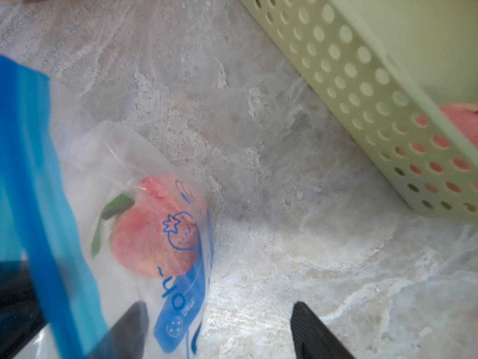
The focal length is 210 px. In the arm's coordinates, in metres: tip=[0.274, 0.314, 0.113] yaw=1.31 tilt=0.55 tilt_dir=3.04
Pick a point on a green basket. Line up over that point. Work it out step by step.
Green basket: pixel (444, 179)
Where the gripper would land: (233, 260)
Offset right in the picture ≈ 0.129 m
Offset up in the picture ≈ 0.061 m
Picture right, in the arm's axes = (cos(yaw), sin(yaw)) = (cos(1.31), sin(1.31)) = (0.258, 0.966)
Picture up, in the arm's axes = (-sin(yaw), cos(yaw)) = (-0.966, 0.258)
Move = offset right * picture right + offset up * picture up = 0.129 * (0.258, 0.966) + 0.061 * (-0.966, 0.258) = (-0.026, 0.140) m
Target = tip + move = (0.274, 0.314) + (-0.026, 0.140) = (0.248, 0.454) m
Length of the move = sqrt((-0.026)^2 + 0.140^2) = 0.142 m
Lined up before moving (within 0.02 m)? 0.142 >= 0.02, so no
